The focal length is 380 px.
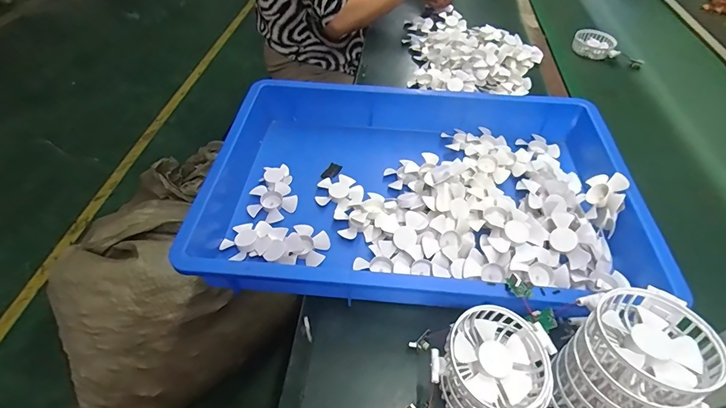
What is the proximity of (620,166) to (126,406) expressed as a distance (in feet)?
3.577

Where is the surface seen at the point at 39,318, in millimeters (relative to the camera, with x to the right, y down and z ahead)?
(-914, 323, 1077)

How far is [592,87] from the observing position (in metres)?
0.774

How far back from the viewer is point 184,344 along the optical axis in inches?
33.91

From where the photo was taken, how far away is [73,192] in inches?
57.78

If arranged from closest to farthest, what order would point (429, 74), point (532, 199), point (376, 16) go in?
point (532, 199) < point (429, 74) < point (376, 16)

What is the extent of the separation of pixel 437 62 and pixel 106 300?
853 millimetres

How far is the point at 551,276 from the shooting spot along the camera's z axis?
0.457 meters

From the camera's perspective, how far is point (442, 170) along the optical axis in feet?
1.751

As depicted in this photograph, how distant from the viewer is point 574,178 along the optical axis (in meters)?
0.585

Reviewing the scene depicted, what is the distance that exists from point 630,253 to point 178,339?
34.37 inches

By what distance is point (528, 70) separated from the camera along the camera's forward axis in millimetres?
782

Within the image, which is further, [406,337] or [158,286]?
[158,286]

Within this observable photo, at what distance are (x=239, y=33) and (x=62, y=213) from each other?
1.236 meters

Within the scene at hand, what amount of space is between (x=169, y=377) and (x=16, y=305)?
621 mm

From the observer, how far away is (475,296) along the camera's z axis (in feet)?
1.347

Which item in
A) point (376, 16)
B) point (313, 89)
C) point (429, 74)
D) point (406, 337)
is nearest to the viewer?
point (406, 337)

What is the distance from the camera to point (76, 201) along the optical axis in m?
1.467

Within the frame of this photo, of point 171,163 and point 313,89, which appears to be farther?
point 171,163

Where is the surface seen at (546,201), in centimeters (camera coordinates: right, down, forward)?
(24.5, -0.3, 51.0)

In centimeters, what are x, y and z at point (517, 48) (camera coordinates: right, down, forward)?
(32.5, -32.8, 80.5)

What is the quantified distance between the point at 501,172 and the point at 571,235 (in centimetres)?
15.3

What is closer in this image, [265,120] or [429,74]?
[265,120]
